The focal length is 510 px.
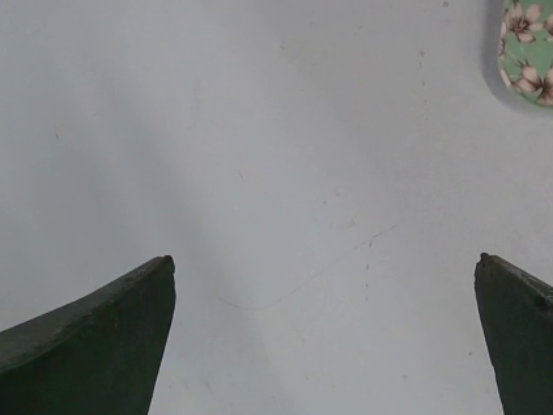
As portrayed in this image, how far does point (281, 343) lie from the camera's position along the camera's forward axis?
437 millimetres

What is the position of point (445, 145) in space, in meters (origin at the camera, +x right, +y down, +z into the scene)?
(0.142, -0.052, 0.416)

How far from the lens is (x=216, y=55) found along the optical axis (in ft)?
1.498

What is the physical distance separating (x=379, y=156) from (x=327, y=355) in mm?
173

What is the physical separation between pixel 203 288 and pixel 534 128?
1.020ft

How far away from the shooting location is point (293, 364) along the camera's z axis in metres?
0.434

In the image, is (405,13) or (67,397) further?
(405,13)

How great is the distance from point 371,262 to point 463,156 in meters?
0.117

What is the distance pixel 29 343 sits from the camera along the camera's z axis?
0.090 metres

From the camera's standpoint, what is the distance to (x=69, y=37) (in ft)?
1.588

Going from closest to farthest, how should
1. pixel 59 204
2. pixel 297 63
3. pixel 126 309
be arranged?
pixel 126 309 → pixel 297 63 → pixel 59 204

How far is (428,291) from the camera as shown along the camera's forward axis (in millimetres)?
414

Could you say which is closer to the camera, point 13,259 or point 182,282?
point 182,282

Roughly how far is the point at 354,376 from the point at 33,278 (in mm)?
300

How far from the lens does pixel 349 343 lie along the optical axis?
0.426m

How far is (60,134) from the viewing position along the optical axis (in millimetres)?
482

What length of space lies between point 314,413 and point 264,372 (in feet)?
0.177

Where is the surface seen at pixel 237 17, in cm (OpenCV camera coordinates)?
(-3.3, -16.7, 45.4)

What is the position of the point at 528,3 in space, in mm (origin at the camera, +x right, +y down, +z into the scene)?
(210, -171, 404)

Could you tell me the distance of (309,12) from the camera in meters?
0.442

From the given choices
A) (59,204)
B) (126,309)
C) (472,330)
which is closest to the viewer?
(126,309)

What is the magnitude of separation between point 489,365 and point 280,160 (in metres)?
0.245

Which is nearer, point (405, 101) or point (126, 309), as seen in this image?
point (126, 309)
